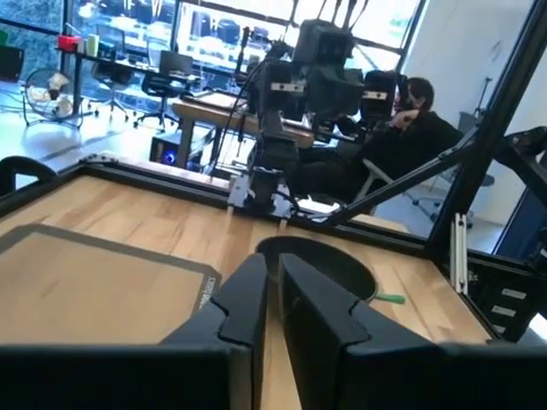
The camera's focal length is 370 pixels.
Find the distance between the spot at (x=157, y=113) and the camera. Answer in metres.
about 4.294 metres

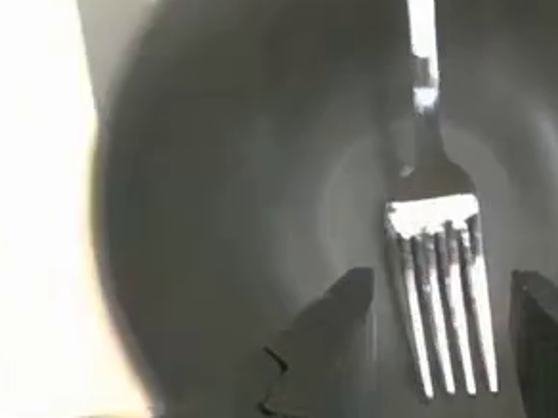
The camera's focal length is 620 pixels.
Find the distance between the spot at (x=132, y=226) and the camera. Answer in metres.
about 0.148 metres

